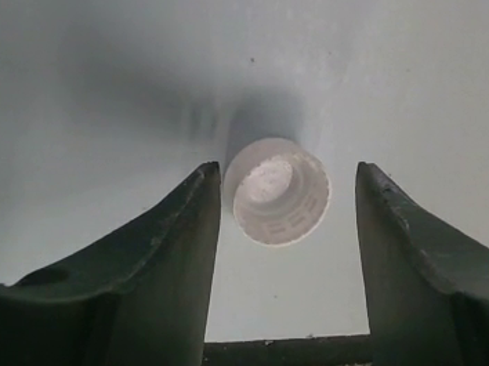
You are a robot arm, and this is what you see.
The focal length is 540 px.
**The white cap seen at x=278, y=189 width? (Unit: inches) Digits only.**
1.3

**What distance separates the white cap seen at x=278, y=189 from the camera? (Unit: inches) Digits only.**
6.7

